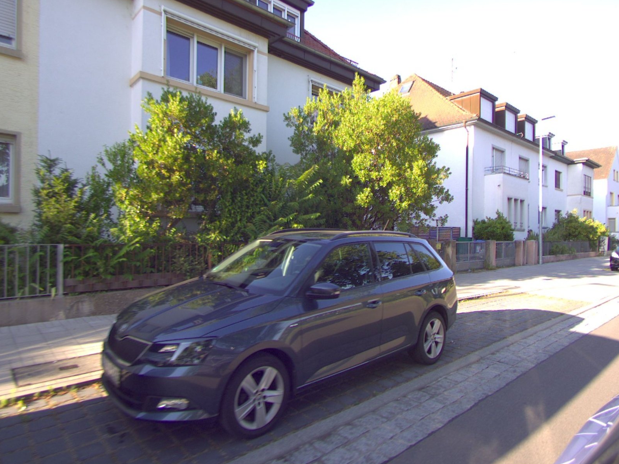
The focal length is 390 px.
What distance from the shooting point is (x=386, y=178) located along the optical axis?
370 inches

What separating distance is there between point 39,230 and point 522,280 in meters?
12.4

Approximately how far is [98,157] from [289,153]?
6204 mm

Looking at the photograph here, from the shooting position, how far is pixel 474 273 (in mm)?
13479

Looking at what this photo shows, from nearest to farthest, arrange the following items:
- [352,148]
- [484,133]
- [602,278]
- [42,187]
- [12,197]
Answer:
[42,187], [12,197], [352,148], [602,278], [484,133]

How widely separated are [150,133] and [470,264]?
12.6 meters

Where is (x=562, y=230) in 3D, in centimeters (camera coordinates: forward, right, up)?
(2630, 1664, 14)

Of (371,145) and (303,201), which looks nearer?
(303,201)

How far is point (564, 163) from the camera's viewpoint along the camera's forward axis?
32193 mm

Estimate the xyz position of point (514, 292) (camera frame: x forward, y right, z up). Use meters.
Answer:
(9.96, 5.13, -1.47)

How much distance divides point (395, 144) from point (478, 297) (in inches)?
163

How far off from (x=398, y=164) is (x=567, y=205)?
1136 inches

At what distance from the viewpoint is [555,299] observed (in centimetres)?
918

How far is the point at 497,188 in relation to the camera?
22.1m

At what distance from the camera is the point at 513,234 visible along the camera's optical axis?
2058 centimetres

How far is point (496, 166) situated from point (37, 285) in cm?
2423

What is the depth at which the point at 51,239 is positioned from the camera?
5.83 metres

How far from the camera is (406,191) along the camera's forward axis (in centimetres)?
1013

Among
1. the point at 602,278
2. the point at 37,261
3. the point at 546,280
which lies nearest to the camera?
the point at 37,261

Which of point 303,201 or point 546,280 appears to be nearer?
point 303,201

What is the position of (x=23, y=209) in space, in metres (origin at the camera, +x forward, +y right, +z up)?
(7.62, -5.85, 0.43)

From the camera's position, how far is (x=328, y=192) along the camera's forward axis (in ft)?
36.1

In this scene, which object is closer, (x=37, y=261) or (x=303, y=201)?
(x=37, y=261)
